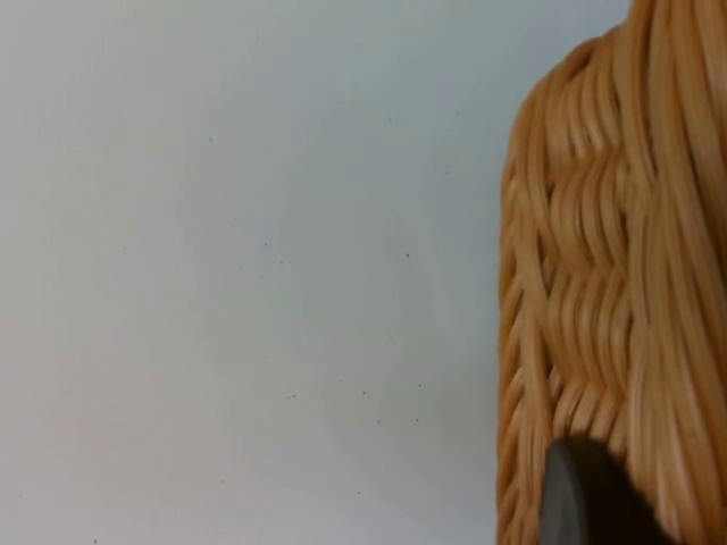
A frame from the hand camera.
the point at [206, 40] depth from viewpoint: 287 mm.
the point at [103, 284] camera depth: 255 mm.
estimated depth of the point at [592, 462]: 104 mm.
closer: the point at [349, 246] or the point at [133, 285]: The point at [133, 285].
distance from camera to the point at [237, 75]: 292 mm.
